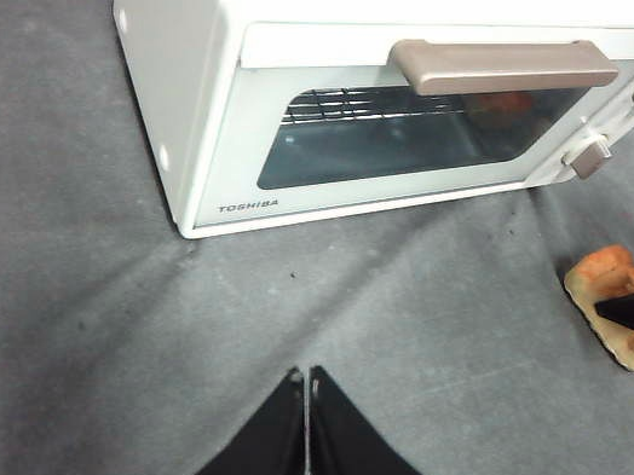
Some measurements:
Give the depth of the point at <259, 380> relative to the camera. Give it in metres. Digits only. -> 0.347
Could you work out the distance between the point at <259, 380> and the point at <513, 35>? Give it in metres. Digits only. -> 0.245
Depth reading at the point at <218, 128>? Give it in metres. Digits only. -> 0.272
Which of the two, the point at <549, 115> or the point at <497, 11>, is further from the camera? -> point at <549, 115>
